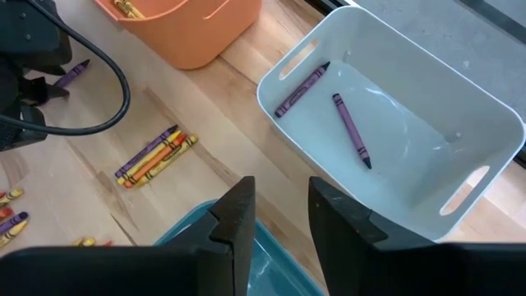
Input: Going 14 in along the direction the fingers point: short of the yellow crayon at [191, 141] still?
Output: no
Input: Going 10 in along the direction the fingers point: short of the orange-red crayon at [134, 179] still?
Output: no
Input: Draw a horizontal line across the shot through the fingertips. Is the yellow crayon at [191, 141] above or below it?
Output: The yellow crayon at [191, 141] appears above the fingertips in the shot.
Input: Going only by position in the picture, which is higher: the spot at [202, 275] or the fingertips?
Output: In the picture, the fingertips appear higher than the spot at [202, 275].
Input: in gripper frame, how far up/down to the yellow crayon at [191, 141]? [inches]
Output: Move 1.9 in down.
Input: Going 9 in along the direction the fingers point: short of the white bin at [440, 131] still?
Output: no
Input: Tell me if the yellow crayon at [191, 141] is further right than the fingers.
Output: no
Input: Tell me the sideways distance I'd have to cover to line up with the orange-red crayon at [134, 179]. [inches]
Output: Close to 6.2 in left.
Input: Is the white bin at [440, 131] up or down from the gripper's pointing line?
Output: Go down.
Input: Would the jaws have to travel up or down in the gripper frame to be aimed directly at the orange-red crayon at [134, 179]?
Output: It's down in the gripper's frame.
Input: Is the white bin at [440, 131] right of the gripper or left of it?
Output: It's right for the white bin at [440, 131].
